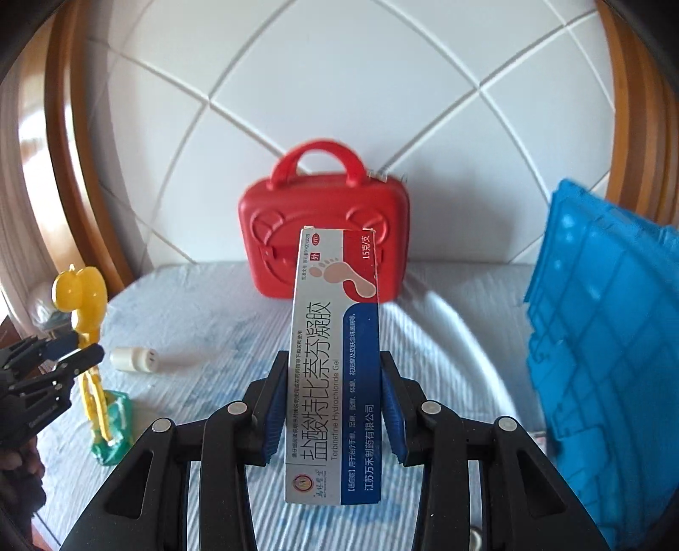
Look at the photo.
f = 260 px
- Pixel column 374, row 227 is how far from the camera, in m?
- 0.392 metres
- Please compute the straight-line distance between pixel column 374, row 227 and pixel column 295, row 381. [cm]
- 33.1 centimetres
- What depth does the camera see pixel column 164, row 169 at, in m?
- 0.533 metres
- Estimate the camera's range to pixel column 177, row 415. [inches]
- 12.9 inches
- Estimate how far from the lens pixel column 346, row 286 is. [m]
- 0.117 metres
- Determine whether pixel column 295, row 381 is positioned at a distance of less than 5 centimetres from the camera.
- Nope
